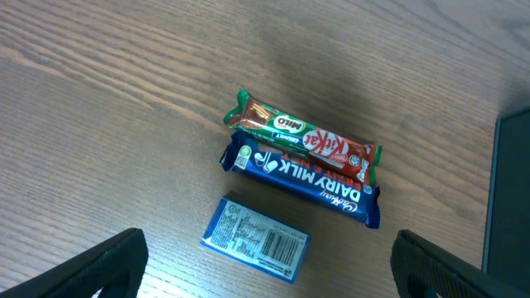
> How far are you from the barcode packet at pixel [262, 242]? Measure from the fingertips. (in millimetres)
112 millimetres.
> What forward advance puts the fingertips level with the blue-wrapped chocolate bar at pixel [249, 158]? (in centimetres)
12.6 centimetres.
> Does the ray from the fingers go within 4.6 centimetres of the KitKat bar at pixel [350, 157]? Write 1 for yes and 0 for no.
0
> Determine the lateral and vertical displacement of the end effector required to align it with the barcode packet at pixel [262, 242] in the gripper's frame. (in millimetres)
Left: 3 millimetres and down: 79 millimetres.
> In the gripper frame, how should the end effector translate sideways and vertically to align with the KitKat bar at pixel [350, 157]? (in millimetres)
Right: 72 millimetres and down: 36 millimetres.
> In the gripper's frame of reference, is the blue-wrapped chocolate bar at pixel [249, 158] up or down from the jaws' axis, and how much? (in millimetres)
Down: 33 millimetres.
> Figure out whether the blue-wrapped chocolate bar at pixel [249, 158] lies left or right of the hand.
Left.
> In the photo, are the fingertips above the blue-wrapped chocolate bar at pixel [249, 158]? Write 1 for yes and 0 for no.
0.
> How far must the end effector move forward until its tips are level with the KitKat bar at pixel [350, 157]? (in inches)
5.2 inches.
